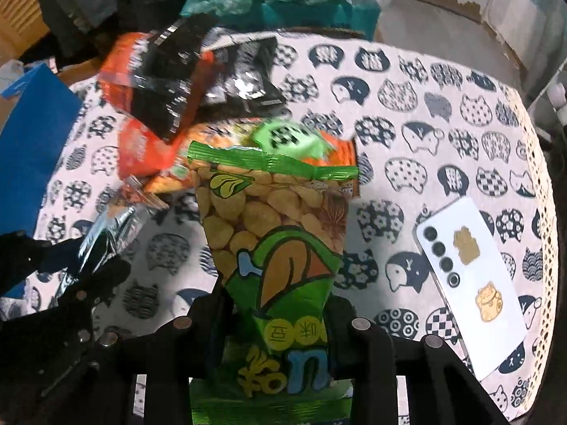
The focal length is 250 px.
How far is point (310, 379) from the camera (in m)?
0.08
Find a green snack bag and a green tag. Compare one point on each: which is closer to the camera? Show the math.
Green snack bag: pixel (273, 213), depth ≈ 8.7 cm
Green tag: pixel (287, 138), depth ≈ 16.6 cm
Comparison: 8.7 < 16.6
Answer: green snack bag
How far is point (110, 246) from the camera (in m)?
0.14
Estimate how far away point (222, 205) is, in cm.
9.1
